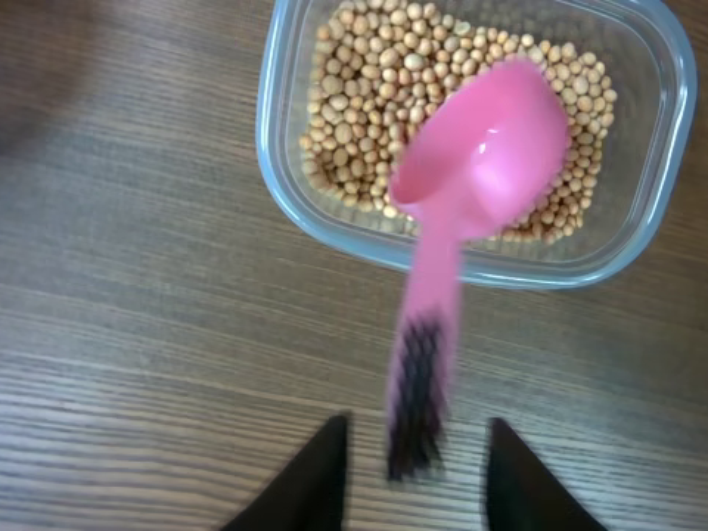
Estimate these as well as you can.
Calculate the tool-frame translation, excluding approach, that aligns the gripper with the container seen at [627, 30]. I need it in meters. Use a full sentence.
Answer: To center the container seen at [627, 30] on the tool axis, the gripper moves 0.079 m to the right and 0.077 m up.
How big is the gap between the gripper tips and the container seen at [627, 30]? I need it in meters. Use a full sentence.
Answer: The gap between the jaw tips and the container seen at [627, 30] is about 0.171 m.
